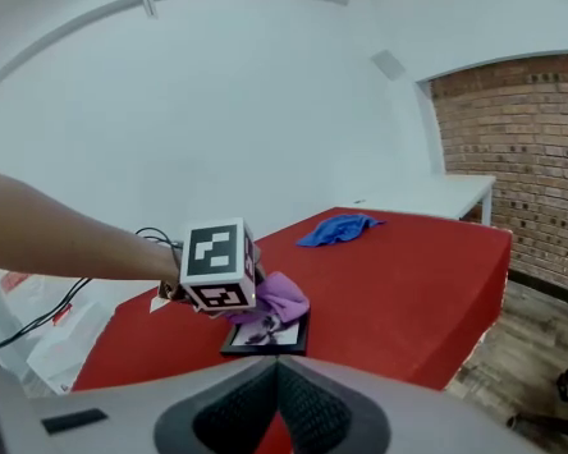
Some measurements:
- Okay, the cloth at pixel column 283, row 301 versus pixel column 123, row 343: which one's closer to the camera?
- It looks like the cloth at pixel column 283, row 301 is nearer.
